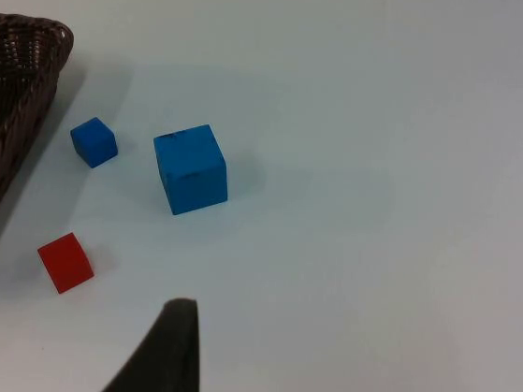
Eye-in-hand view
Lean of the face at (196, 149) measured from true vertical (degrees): 90
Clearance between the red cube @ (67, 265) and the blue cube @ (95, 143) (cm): 9.4
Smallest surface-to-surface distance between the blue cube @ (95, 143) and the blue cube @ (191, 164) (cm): 5.4
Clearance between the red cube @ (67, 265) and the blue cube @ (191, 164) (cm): 7.8
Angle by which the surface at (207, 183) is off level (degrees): 88
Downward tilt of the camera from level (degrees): 51
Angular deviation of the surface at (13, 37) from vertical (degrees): 18
